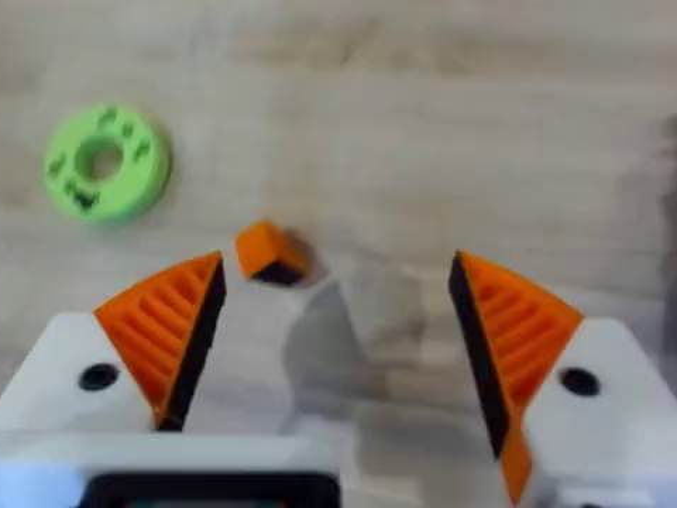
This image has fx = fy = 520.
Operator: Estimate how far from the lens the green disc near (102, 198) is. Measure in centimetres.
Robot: I'd say 35.7 centimetres.
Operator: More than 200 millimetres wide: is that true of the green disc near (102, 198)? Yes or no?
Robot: No
